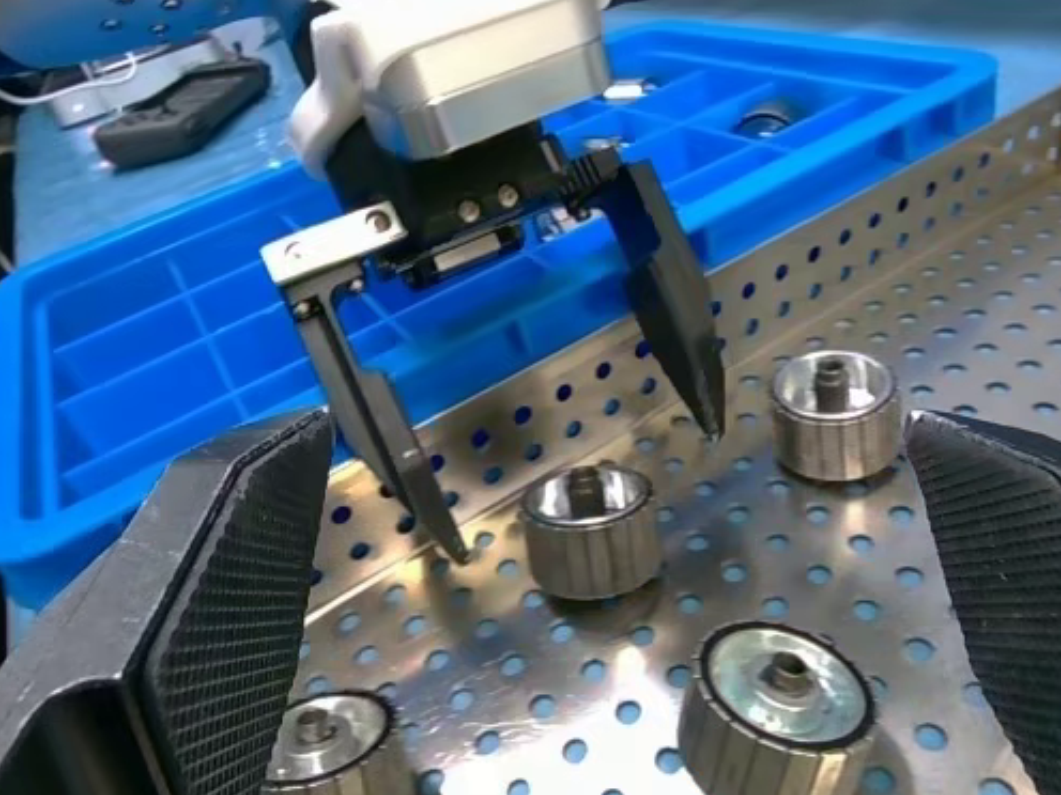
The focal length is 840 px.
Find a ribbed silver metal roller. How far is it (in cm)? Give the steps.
Location: (777, 716)
Edges: (683, 706), (870, 751)
Apparent size = √((870 - 683)² + (751 - 706)²) = 192 px
Real size ≈ 3.2 cm
Depth = focal length × real size / apparent size = 840 × 3.2 / 192 = 14.0 cm
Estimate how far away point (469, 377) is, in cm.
23.2
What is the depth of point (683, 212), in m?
0.257
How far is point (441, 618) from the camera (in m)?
0.212
